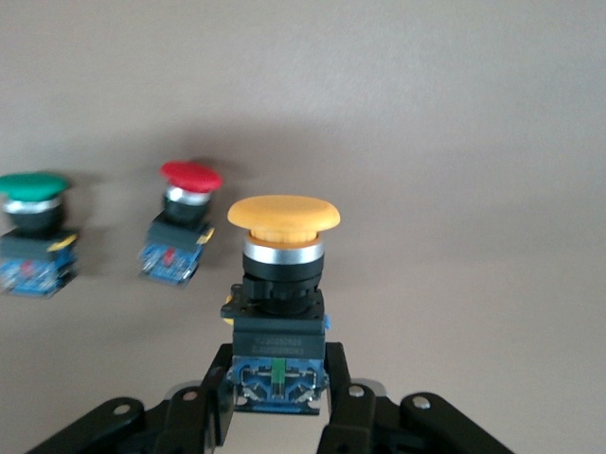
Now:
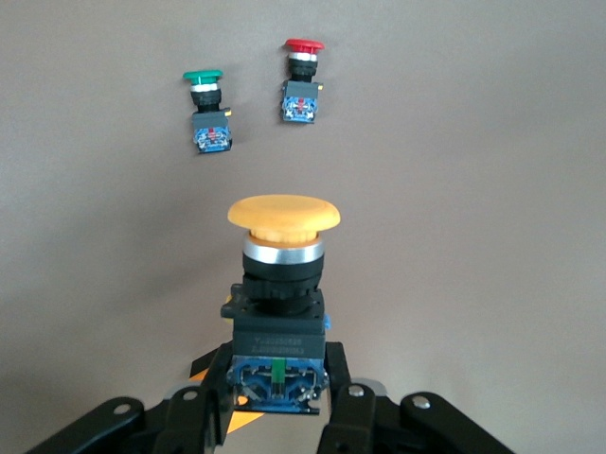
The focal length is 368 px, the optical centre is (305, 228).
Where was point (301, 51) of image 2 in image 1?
[177, 184]
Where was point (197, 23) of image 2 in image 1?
[43, 108]
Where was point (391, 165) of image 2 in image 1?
hidden
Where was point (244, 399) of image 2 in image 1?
moved
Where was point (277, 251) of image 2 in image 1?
moved
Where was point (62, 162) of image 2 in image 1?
out of view
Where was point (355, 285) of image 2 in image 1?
out of view
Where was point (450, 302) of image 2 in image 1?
out of view
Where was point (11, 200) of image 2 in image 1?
out of view
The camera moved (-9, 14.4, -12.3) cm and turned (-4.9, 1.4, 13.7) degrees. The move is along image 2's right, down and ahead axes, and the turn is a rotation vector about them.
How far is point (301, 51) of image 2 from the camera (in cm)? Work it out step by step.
In image 1: (177, 184)
Lens distortion: small
With the camera's turn undone = (177, 184) rotated by (4.9, -1.4, -13.7) degrees = (155, 185)
Disparity in x = 155 - 301 = -146 px
Pixels from centre = 155 - 305 = -150 px
Depth = (focal length * move right - pixels from centre * move ahead) / disparity = (368 * (-9) - (-150) * (-12.3)) / (-146) = (-3312 - 1845) / (-146) = -5157 / (-146) = 35.3 cm
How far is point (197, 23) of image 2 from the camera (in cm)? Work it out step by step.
In image 1: (43, 108)
Lens distortion: small
With the camera's turn undone = (43, 108) rotated by (4.9, -1.4, -13.7) degrees = (-3, 140)
Disparity in x = -3 - 197 = -200 px
Pixels from centre = -3 - 305 = -308 px
Depth = (focal length * move right - pixels from centre * move ahead) / disparity = (368 * (-9) - (-308) * (-12.3)) / (-200) = (-3312 - 3788.4) / (-200) = -7100.4 / (-200) = 35.5 cm
